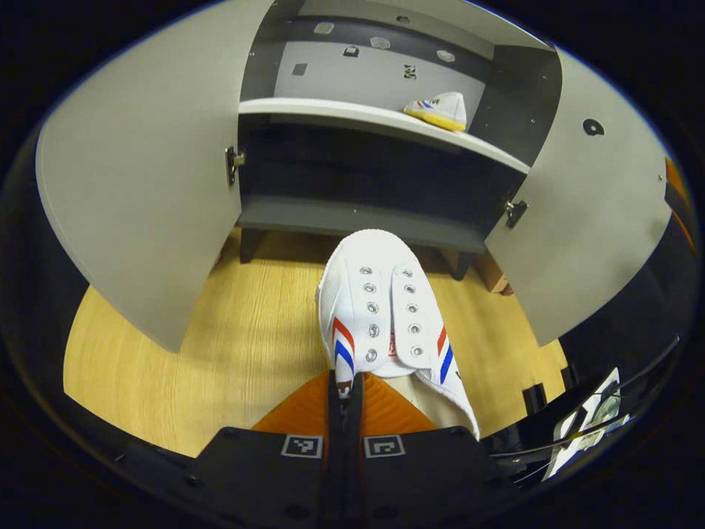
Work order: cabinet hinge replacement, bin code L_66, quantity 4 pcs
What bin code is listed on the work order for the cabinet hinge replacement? L_66
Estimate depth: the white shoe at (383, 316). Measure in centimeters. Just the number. 15.2
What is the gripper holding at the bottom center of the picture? It is a white shoe with red and blue stripes.
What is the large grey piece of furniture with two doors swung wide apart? It is an open cabinet.
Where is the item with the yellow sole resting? On the cabinet shelf
